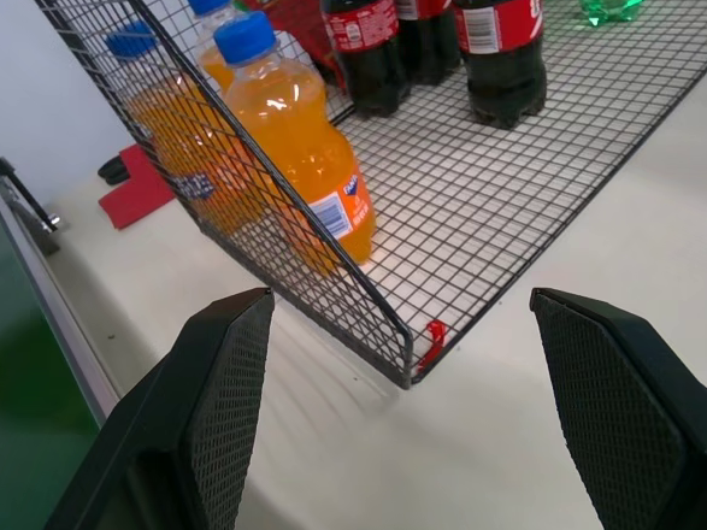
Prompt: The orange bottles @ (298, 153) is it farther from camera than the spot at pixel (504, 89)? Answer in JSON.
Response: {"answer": false}

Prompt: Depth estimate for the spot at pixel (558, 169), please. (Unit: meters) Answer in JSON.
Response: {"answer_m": 0.327}

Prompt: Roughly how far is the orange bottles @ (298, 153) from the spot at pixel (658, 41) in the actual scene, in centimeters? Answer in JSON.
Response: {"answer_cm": 34.2}

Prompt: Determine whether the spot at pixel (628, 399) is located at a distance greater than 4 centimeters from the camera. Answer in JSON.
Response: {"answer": true}

